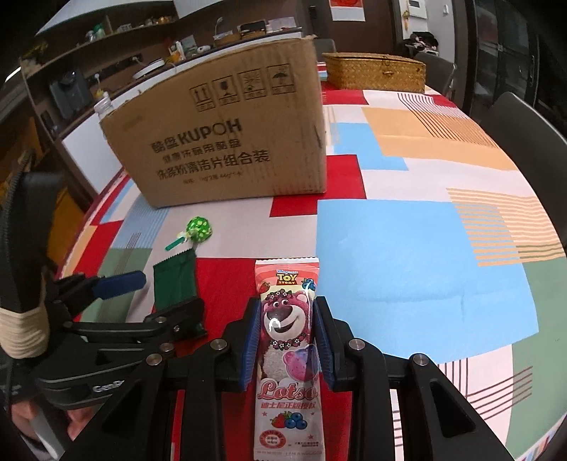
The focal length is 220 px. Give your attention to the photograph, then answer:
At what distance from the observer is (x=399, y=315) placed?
0.137m

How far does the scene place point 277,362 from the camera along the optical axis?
99mm

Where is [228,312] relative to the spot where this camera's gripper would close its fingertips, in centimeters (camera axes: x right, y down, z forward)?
(-4.8, 1.7, 3.5)

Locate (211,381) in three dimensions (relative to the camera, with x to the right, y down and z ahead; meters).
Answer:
(-0.024, 0.043, 0.056)

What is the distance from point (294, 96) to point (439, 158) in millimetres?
223

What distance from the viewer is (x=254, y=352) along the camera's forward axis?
8.9 centimetres

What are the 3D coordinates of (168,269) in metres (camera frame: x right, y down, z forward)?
(-0.115, 0.024, 0.189)

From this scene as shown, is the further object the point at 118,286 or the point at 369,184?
the point at 369,184

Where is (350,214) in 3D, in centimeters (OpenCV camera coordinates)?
(5.9, -2.8, 19.8)

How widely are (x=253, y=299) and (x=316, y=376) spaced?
0.170 ft

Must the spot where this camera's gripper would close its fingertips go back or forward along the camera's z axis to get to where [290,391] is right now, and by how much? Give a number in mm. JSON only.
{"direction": "back", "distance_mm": 38}

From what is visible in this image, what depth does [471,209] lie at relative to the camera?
0.172m

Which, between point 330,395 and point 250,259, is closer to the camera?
point 330,395

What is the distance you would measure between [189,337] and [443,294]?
203 millimetres

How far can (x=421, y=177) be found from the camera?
21.2 centimetres

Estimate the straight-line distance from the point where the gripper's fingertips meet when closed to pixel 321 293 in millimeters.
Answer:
39

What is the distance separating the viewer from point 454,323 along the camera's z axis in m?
0.121

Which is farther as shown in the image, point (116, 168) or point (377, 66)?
point (116, 168)

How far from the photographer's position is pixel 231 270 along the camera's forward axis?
18.7cm

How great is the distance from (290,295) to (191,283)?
0.105m

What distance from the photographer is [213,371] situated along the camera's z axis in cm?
6.1

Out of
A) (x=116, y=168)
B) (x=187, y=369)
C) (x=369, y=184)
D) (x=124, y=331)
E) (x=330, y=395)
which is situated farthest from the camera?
(x=116, y=168)

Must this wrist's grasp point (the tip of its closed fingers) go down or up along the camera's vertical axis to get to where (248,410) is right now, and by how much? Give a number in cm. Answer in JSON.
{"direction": "down", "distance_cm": 7.6}

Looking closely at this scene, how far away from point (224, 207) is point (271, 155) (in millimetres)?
88

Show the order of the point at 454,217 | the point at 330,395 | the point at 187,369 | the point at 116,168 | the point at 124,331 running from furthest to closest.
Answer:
the point at 116,168
the point at 454,217
the point at 330,395
the point at 124,331
the point at 187,369

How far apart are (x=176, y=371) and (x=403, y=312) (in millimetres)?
145

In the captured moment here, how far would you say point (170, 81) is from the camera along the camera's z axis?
0.395 feet
